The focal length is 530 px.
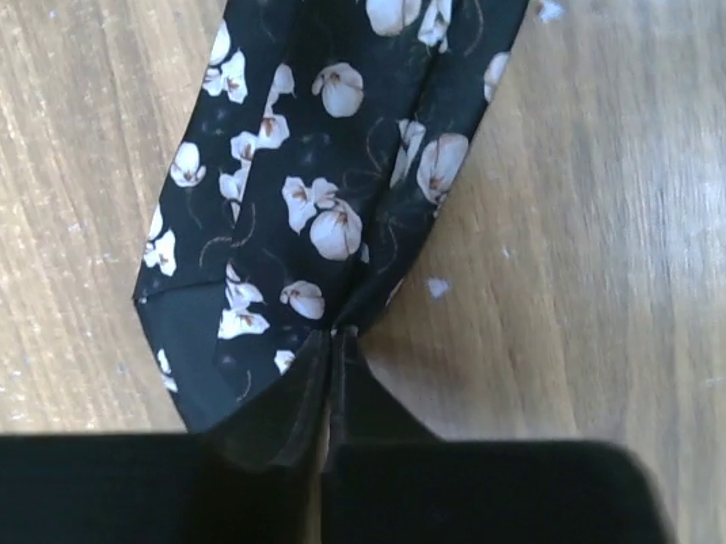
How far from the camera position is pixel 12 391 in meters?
0.199

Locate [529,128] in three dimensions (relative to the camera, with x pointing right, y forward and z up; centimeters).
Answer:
(4.0, 12.6, 3.4)

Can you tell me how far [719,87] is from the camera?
0.374 ft

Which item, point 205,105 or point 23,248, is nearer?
point 205,105

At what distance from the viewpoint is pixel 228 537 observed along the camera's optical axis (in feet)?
0.164

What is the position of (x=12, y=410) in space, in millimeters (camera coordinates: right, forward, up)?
(-135, 201, -53)

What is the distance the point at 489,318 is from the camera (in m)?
0.140

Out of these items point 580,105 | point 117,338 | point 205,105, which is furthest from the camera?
point 117,338

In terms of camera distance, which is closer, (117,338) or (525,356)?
(525,356)

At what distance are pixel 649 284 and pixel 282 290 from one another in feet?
0.297

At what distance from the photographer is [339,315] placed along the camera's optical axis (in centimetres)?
14.1

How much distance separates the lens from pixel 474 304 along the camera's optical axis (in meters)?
0.140

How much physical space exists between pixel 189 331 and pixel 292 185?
5.4 cm

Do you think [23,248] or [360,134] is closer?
[360,134]

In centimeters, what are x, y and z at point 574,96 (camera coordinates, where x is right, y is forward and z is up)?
(4.9, 12.2, 4.0)

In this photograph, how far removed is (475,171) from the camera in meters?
0.132

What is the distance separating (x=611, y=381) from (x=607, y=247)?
1.37 inches

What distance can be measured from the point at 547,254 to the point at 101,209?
0.441ft

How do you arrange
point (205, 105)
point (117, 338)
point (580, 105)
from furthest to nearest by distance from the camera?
point (117, 338) > point (205, 105) > point (580, 105)

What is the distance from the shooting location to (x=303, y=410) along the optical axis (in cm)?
9.0

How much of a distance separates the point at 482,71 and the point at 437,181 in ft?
0.087

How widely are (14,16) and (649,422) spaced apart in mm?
215

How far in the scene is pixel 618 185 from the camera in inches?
4.88
